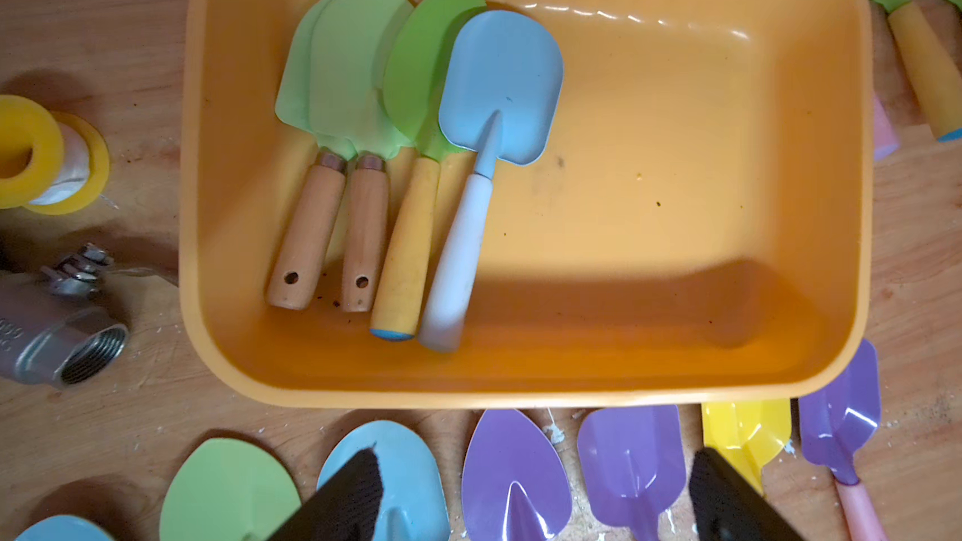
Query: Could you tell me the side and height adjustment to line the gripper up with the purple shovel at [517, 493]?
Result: Left 1.0 centimeters, down 15.7 centimeters
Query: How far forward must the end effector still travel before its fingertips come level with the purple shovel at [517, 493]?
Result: 9.4 centimeters
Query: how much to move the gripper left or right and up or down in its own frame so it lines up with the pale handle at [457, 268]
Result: Left 4.5 centimeters, down 2.2 centimeters
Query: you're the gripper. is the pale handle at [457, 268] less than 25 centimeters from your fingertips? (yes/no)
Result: Yes
